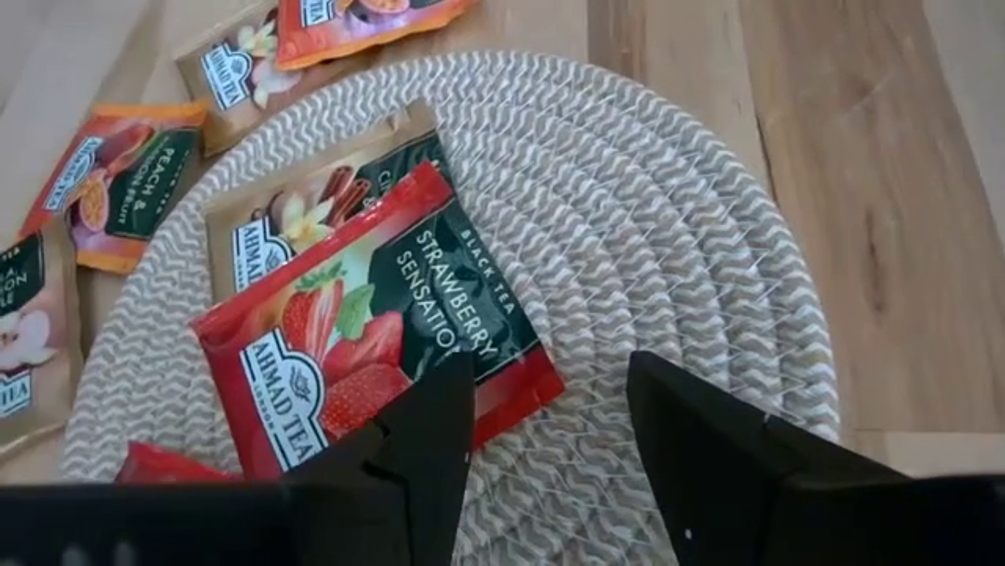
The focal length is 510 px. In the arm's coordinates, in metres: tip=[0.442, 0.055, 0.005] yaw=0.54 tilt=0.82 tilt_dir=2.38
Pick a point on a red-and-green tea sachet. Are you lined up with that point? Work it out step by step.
Red-and-green tea sachet: pixel (393, 297)
Spot straight below the gripper: (561, 370)
Offset right in the picture ≈ -0.038 m
Offset up in the picture ≈ 0.018 m
Picture right, in the arm's axes = (cos(yaw), sin(yaw)) = (cos(0.54), sin(0.54)) = (0.858, 0.514)
Picture up, in the arm's axes = (-sin(yaw), cos(yaw)) = (-0.514, 0.858)
Move = offset right * picture right + offset up * picture up = -0.038 * (0.858, 0.514) + 0.018 * (-0.514, 0.858) = (-0.042, -0.004) m
Goal = tip + move = (0.442, 0.055) + (-0.042, -0.004) = (0.400, 0.051) m
Distance to move = sqrt((-0.042)^2 + (-0.004)^2) = 0.042 m
Lined up (within 0.02 m)? 0.042 >= 0.02, so no
